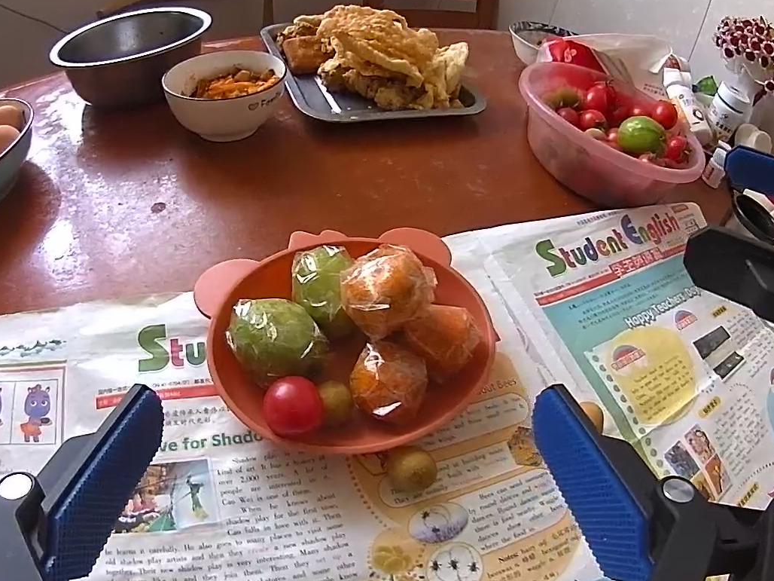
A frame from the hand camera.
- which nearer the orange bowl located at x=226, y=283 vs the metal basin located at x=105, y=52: the orange bowl
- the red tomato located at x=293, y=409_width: 27 millimetres
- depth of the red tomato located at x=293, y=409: 197 millimetres
